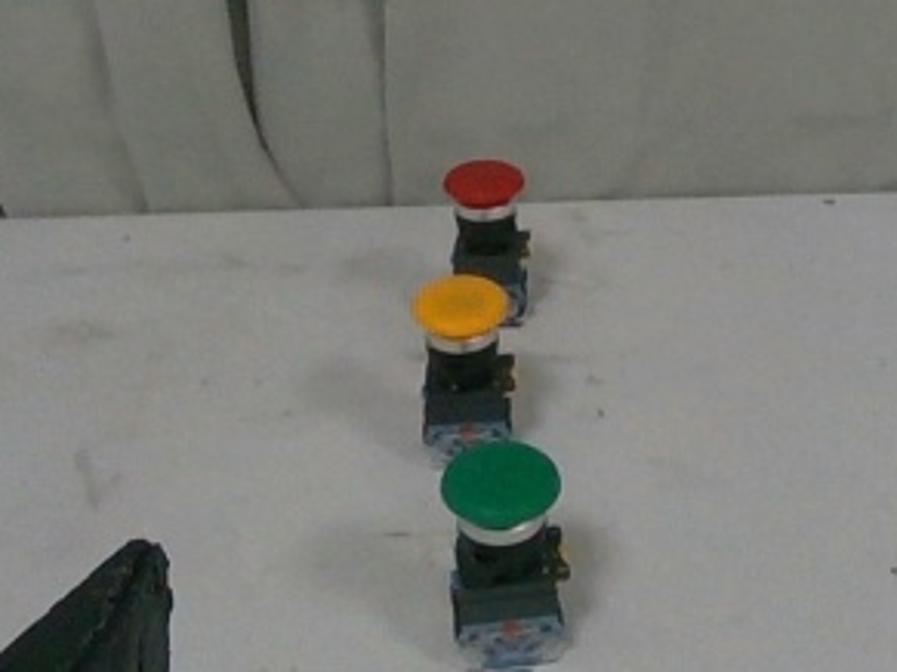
To grasp the green button at pixel 497,485, the gripper must open about 3.7 cm.
Between the red-capped button at pixel 482,186 and the yellow cap at pixel 454,309, the greater distance from the camera belongs to the red-capped button.
